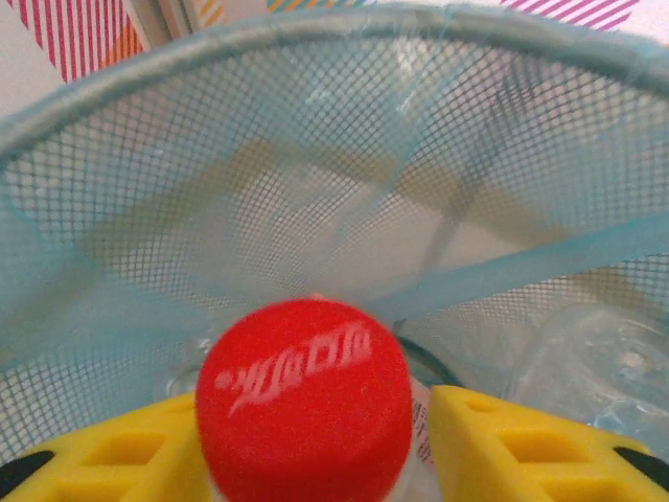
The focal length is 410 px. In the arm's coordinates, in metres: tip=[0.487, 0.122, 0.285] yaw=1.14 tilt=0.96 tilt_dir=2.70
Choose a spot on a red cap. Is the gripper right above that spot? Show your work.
Red cap: at (303, 394)
Going straight down, the gripper lands at: (332, 407)
Error right in the picture ≈ -0.005 m
Error up in the picture ≈ -0.002 m
Picture right, in the arm's axes = (cos(yaw), sin(yaw)) = (cos(1.14), sin(1.14)) = (0.418, 0.909)
Picture up, in the arm's axes = (-sin(yaw), cos(yaw)) = (-0.909, 0.418)
Move = error right × picture right + error up × picture up = -0.005 × (0.418, 0.909) + (-0.002) × (-0.909, 0.418) = (0.000, -0.005) m
New position = tip + move = (0.487, 0.122) + (0.000, -0.005) = (0.487, 0.117) m
Distance to move = √(0.000² + (-0.005)²) = 0.005 m
Lined up (within 0.02 m)? 0.005 < 0.02, so yes
